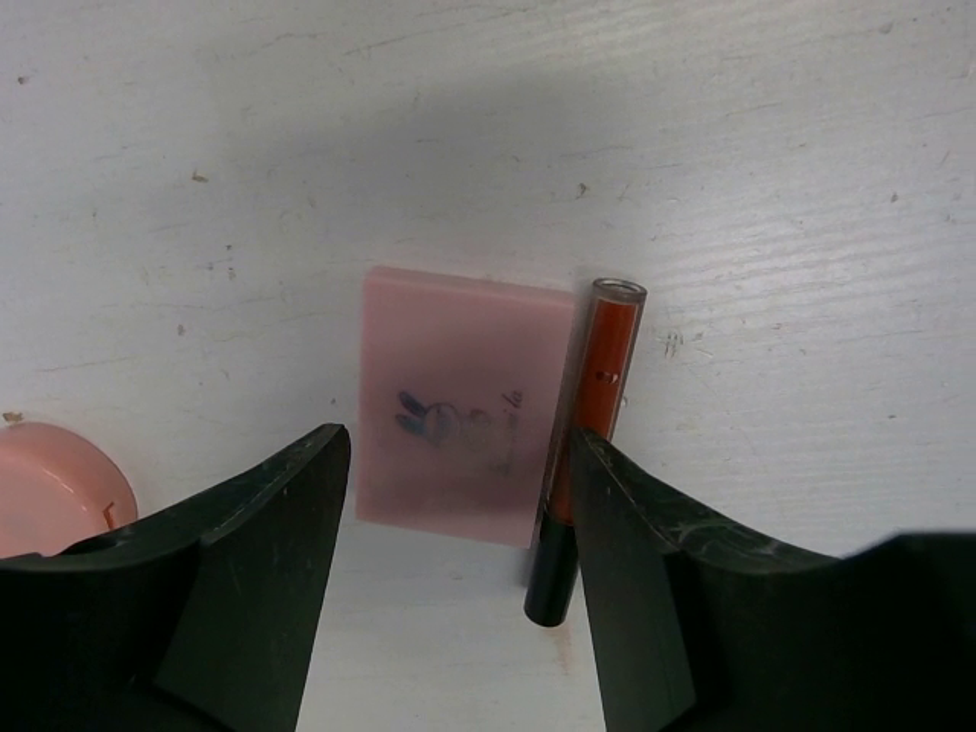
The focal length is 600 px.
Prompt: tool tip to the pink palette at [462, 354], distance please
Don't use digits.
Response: Two centimetres

